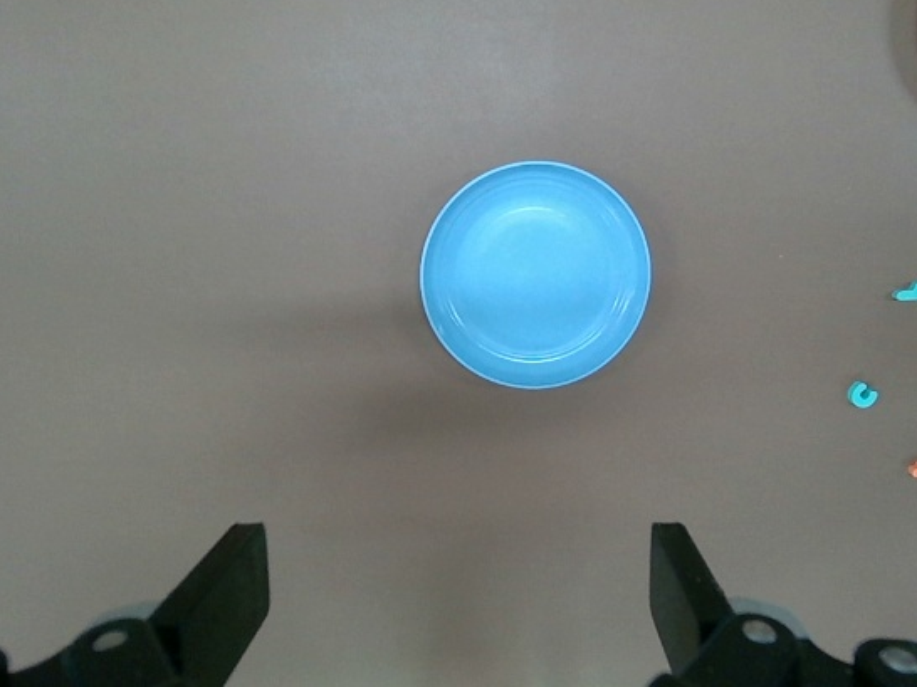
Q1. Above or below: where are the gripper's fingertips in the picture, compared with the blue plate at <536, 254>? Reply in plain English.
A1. The gripper's fingertips appear below the blue plate at <536, 254> in the picture.

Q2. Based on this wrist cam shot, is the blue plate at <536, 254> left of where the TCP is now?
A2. no

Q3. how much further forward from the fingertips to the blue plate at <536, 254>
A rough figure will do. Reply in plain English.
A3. Only counting the approach direction, the blue plate at <536, 254> is forward of the fingertip plane by 41cm.

